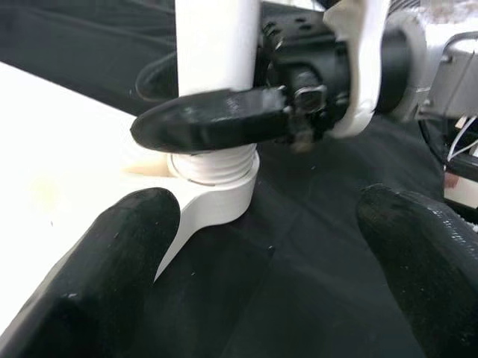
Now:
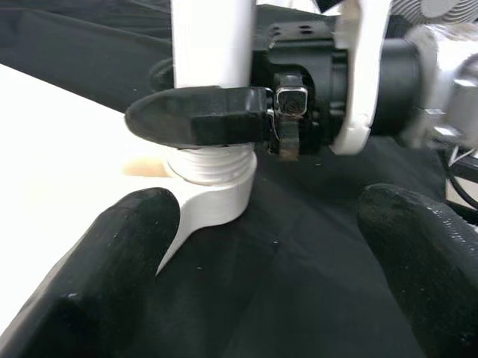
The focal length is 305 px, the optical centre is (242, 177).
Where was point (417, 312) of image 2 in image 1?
on the gripper
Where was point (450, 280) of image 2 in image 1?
on the gripper
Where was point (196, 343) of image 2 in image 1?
[196, 343]
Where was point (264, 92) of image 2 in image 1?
moved
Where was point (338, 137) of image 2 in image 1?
moved
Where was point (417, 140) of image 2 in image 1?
moved
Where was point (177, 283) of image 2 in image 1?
[176, 284]
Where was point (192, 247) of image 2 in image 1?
[191, 248]
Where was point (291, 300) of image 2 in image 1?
[288, 301]
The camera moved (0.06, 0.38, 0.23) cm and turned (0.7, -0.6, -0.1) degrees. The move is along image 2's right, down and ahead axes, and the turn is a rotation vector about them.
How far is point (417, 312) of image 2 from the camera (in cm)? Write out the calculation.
In image 1: it moves with the camera, so can't triangulate
Estimated depth ≈ 7.0 cm
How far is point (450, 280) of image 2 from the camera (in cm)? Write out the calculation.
In image 1: it moves with the camera, so can't triangulate
Estimated depth ≈ 6.1 cm
